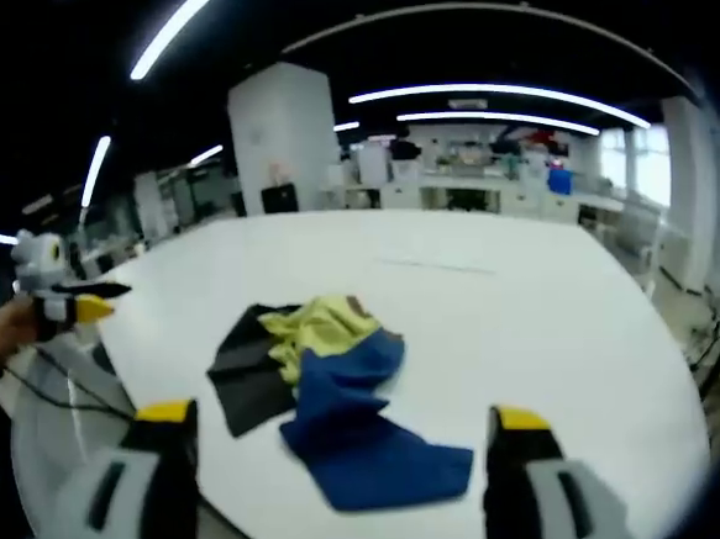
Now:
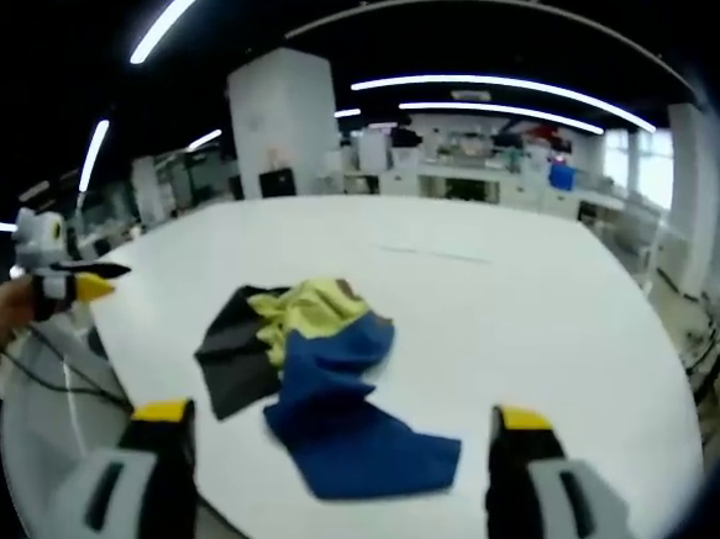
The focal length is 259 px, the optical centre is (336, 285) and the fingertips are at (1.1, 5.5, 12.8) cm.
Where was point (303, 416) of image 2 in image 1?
[318, 431]
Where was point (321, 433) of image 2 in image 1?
[337, 447]
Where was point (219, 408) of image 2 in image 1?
[233, 425]
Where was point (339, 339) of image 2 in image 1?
[351, 356]
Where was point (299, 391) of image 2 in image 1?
[314, 407]
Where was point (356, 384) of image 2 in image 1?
[369, 399]
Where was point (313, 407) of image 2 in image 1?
[328, 422]
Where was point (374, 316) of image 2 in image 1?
[385, 332]
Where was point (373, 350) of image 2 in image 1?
[385, 365]
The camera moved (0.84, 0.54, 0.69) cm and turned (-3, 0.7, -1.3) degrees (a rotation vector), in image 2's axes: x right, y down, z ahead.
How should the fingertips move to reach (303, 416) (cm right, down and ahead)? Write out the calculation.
Same point in image 1: (318, 431)
Lens distortion: too large to triangulate
Depth by eye ≈ 22.4 cm
Right of the camera ≈ -3.2 cm
Down from the camera ≈ 12.5 cm
Offset = (right, down, depth) - fingertips = (-3.2, 12.5, 22.4) - (1.1, 5.5, 12.8) = (-4.3, 7.0, 9.6) cm
Would closing now pinch that exact spot? no
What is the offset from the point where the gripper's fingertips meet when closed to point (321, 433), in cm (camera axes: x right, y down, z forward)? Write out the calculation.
Same point in image 1: (337, 447)
Lens distortion: too large to triangulate
Depth by eye ≈ 21.5 cm
Right of the camera ≈ -1.4 cm
Down from the camera ≈ 13.9 cm
Offset = (right, down, depth) - fingertips = (-1.4, 13.9, 21.5) - (1.1, 5.5, 12.8) = (-2.5, 8.4, 8.7) cm
Would closing now pinch that exact spot? no
